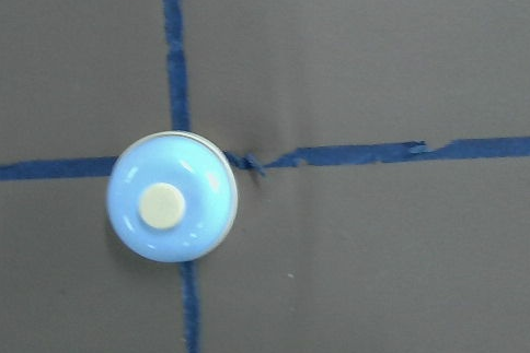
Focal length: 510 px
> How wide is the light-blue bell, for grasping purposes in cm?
6.0cm
